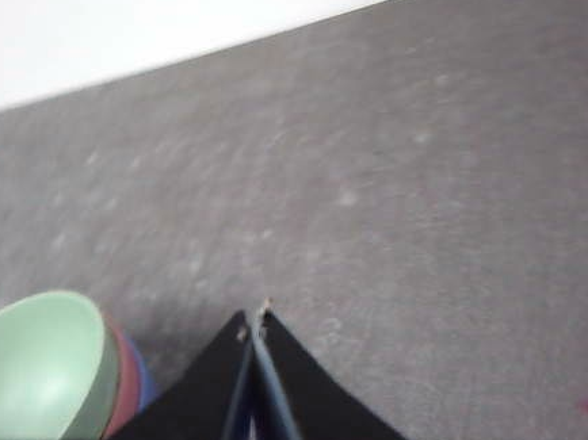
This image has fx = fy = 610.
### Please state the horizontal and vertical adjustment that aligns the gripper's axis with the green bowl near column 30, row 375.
left: 0.158 meters; down: 0.197 meters

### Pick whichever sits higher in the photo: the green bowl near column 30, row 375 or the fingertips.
the fingertips

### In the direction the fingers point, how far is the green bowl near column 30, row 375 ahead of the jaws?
0.248 meters

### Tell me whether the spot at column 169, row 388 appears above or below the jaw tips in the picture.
below

